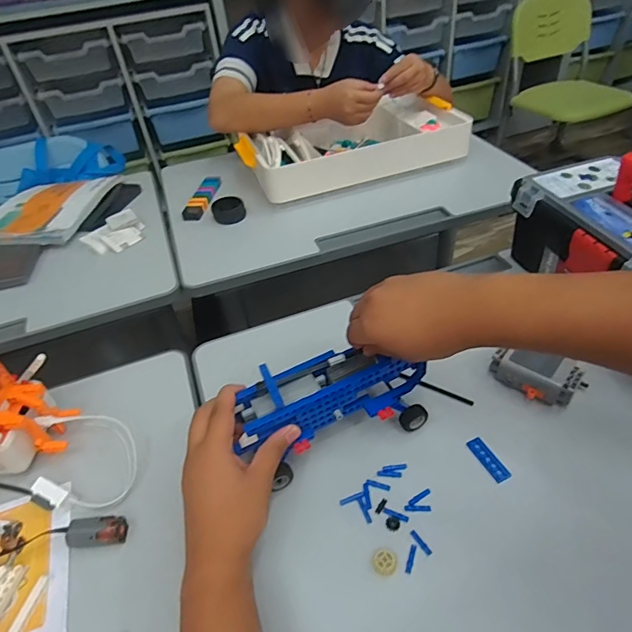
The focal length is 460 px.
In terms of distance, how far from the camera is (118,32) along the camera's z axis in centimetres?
166.7

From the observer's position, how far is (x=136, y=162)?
194.4 centimetres

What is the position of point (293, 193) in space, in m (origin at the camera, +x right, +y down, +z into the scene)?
(-0.042, -0.229, 0.853)

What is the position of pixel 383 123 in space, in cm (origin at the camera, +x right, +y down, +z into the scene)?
(14.8, -42.1, 99.8)

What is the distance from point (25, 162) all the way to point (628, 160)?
134.1 centimetres

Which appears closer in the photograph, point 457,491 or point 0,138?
point 457,491

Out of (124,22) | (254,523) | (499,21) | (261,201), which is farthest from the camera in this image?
(499,21)

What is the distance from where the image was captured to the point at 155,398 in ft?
1.78

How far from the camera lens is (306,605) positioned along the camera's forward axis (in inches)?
14.36

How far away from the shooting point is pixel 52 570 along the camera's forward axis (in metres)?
0.41

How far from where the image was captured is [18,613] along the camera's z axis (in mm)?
389

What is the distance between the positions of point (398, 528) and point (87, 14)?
192.4 centimetres

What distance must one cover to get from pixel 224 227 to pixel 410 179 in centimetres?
40.3

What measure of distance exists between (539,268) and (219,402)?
1.530ft

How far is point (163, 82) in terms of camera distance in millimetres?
1822

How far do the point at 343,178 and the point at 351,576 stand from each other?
2.329 ft

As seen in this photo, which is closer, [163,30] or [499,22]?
[163,30]

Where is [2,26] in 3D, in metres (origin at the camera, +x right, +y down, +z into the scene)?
(-1.053, -0.974, 1.536)

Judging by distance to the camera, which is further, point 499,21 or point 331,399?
point 499,21

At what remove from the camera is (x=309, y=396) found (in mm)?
427

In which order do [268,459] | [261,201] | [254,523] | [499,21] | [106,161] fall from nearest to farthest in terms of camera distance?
[254,523], [268,459], [261,201], [106,161], [499,21]

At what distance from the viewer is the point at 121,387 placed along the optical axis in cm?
55.2

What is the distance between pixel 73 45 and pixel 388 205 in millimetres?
1451
